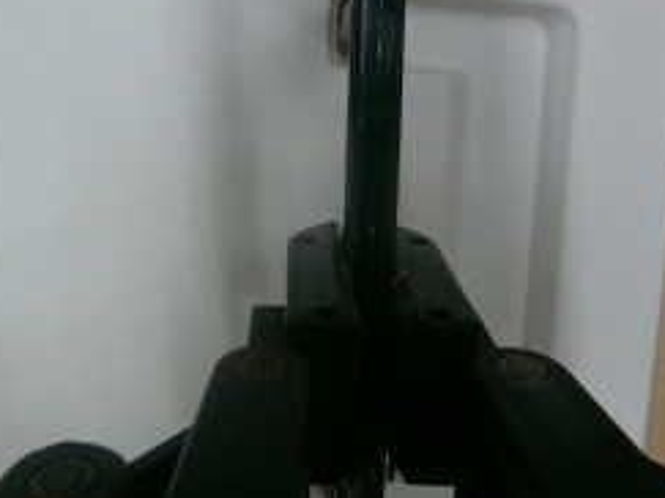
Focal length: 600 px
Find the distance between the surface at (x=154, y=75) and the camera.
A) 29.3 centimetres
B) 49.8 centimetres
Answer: A
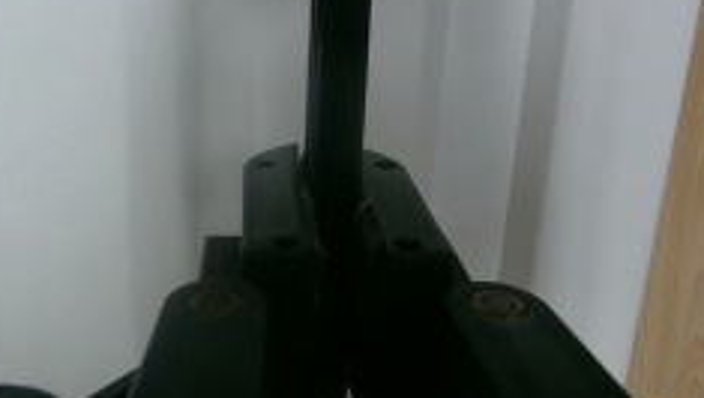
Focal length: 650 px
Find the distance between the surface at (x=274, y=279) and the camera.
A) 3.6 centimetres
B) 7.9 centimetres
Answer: B
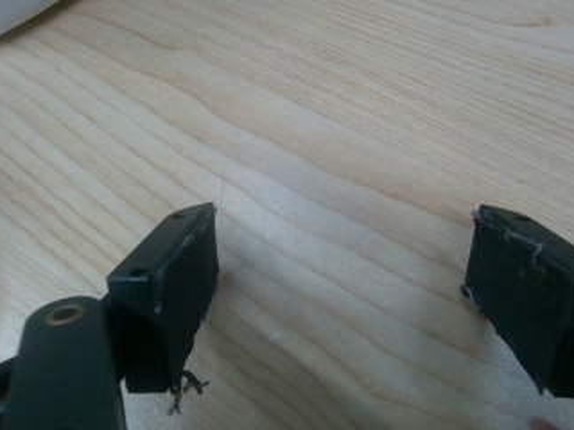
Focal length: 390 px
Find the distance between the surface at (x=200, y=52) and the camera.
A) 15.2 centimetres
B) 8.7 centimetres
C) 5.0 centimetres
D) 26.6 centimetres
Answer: A
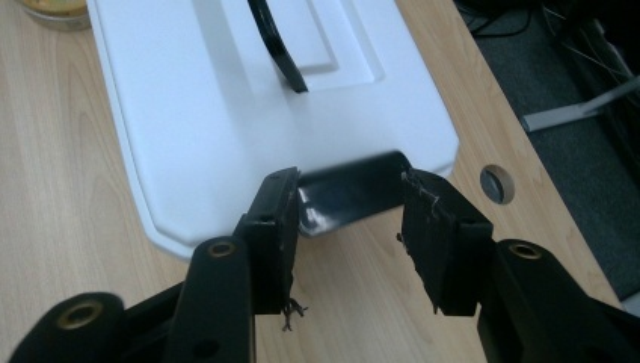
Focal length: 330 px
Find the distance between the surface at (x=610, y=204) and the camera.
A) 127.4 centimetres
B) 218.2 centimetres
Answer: A
